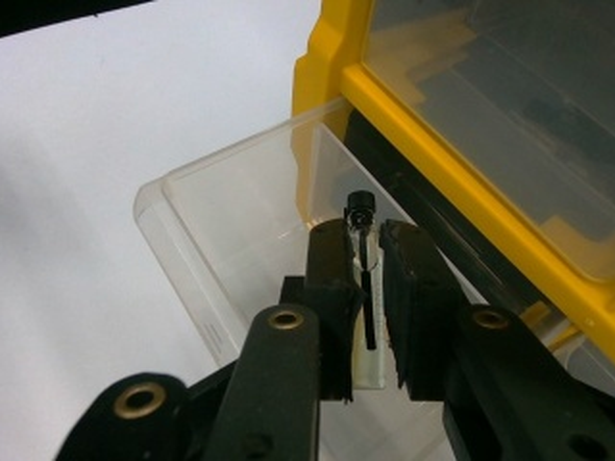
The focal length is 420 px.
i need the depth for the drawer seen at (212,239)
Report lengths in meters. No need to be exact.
0.19

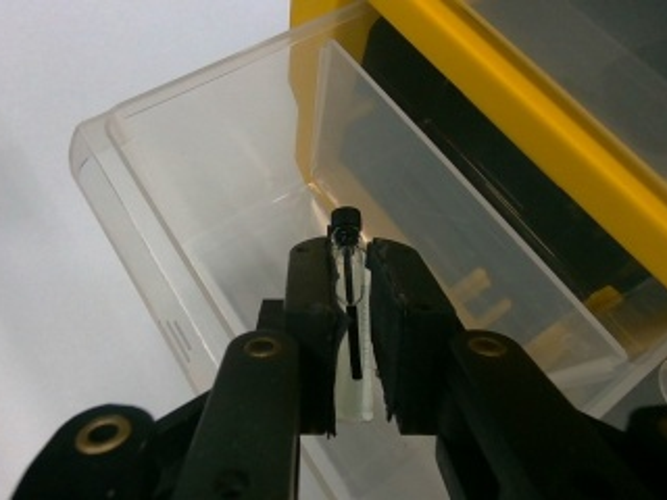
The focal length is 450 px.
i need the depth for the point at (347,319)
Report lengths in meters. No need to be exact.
0.09

